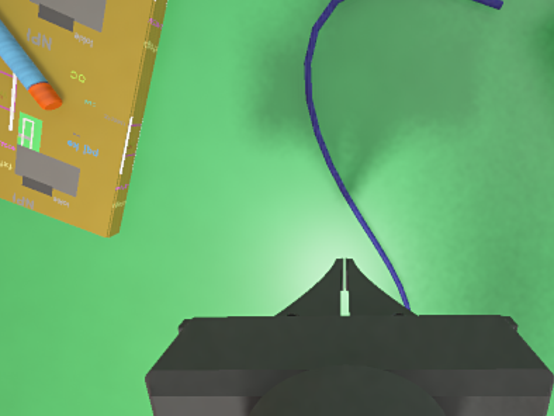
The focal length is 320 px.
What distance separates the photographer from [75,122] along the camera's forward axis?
22.1 cm

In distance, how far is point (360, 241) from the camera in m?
0.214

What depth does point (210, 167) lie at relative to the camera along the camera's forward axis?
0.733 feet

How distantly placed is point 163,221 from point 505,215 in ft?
0.760

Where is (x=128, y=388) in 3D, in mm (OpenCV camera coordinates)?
(-121, 155, 289)

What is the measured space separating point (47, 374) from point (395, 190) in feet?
1.058

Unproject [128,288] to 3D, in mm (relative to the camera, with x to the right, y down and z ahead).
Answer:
(-106, 63, 261)

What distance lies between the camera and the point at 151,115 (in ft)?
0.730

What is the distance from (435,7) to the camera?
0.566 ft

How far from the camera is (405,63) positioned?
182 millimetres

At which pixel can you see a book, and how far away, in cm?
(62,16), 20.6 cm

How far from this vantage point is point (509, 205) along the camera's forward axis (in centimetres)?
18.7

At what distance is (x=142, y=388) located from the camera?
11.27 inches
